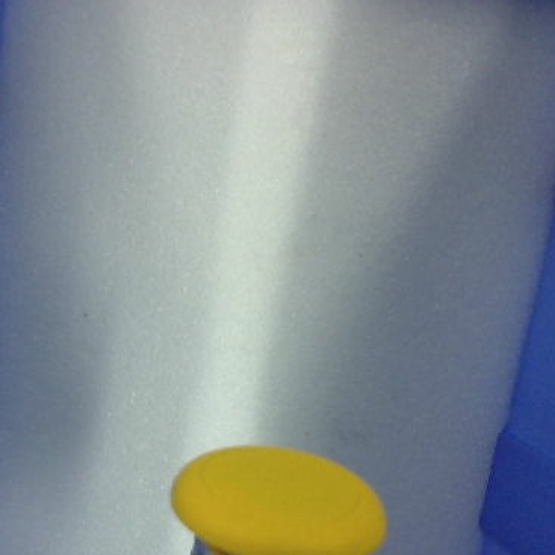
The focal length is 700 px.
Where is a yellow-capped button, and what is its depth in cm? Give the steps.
Location: (283, 514)
Edge pixels: (177, 514), (384, 514)
Size in pixels = 384 - 177 = 207 px
True size ≈ 4.2 cm
Depth = focal length × true size / size in pixels = 700 × 4.2 / 207 = 14.2 cm
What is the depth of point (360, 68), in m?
0.209
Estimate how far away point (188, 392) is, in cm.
22.4
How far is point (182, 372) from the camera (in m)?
0.223
